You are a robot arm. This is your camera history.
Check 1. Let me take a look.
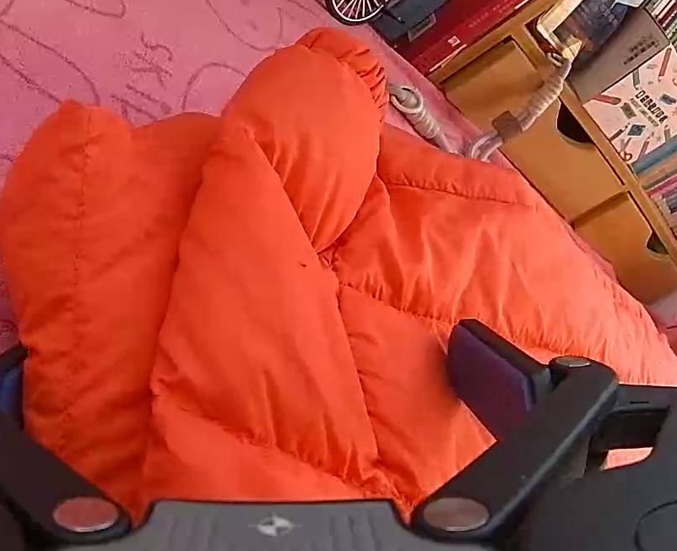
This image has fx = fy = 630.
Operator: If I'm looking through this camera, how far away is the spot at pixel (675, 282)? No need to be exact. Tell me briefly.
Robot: The depth is 0.71 m.
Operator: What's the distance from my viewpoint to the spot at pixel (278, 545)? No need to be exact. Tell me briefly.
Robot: I'd estimate 0.06 m.
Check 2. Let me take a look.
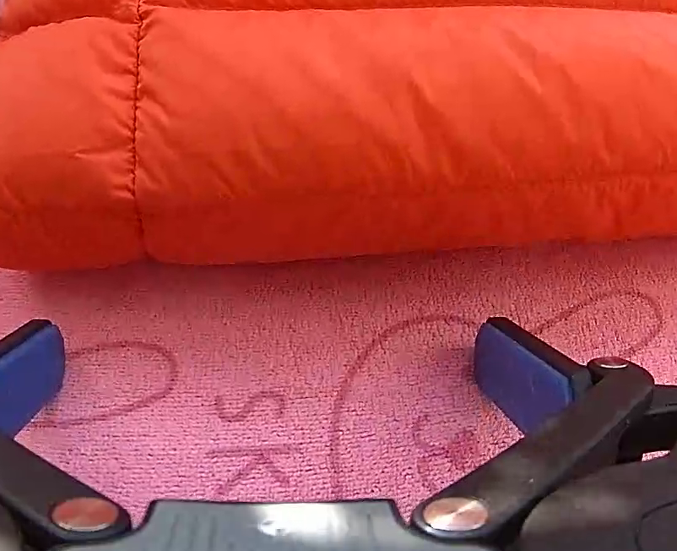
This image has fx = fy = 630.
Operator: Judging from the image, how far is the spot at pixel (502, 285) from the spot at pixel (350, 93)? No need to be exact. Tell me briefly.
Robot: It's about 0.07 m.
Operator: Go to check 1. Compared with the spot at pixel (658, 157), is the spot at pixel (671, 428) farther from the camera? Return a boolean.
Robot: False
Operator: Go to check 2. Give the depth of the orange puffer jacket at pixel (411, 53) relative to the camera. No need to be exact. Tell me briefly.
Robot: Looks like 0.14 m.
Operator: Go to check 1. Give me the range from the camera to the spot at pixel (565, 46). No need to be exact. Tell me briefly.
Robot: I'd estimate 0.45 m.
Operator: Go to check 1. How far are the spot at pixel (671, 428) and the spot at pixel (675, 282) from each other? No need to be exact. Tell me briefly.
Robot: The distance is about 0.74 m.
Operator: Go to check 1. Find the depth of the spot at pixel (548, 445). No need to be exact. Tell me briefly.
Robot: I'd say 0.08 m.
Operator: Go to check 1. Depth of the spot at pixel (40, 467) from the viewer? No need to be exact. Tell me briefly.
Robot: Around 0.07 m.
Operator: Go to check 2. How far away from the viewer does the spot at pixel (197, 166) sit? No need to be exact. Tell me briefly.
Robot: That's 0.13 m.
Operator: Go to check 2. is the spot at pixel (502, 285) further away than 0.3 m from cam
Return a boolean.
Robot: False
